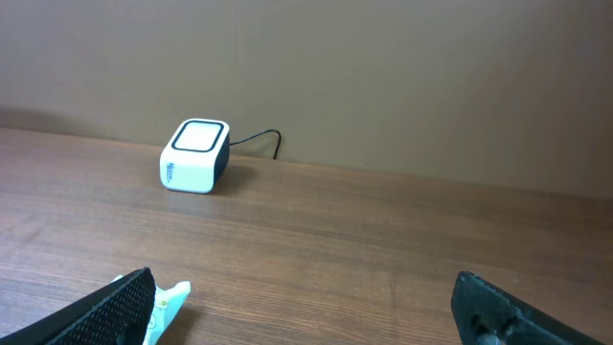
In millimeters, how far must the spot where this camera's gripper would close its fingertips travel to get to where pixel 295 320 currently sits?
232

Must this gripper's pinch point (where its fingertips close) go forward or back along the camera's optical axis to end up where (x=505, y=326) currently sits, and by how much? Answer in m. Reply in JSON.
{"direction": "back", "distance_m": 0.024}

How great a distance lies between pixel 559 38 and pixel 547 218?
0.291 metres

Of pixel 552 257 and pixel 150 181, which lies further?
pixel 150 181

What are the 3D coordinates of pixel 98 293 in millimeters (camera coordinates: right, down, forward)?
(-50, 29, 74)

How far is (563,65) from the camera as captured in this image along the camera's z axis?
1.657 feet

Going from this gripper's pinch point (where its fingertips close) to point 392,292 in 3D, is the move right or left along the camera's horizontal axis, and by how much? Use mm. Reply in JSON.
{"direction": "right", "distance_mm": 98}

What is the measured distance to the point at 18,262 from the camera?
33.9cm

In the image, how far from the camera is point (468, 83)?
53.8 centimetres

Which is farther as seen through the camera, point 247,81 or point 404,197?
point 247,81

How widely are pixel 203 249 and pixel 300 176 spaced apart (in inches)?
9.79

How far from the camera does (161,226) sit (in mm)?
416

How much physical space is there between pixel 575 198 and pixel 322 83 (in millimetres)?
527

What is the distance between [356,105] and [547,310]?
40.4 cm

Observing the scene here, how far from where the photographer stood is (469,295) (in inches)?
3.37

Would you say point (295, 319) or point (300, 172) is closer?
point (295, 319)

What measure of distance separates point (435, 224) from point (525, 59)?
31.7cm

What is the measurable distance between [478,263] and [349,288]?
0.184m

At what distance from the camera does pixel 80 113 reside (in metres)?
0.675

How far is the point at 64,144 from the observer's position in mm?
641

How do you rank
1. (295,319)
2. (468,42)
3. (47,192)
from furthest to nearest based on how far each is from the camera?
(468,42), (47,192), (295,319)

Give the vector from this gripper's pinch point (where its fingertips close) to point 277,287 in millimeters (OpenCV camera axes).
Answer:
(-28, 90, 242)

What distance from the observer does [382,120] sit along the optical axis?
586 mm

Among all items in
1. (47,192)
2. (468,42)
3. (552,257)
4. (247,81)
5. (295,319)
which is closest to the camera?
(295,319)

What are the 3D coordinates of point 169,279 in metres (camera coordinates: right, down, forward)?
(-0.145, 0.116, 0.334)

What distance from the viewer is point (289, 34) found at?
0.546 metres

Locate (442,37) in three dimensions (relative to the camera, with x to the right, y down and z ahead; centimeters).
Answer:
(23.2, -22.2, 51.3)
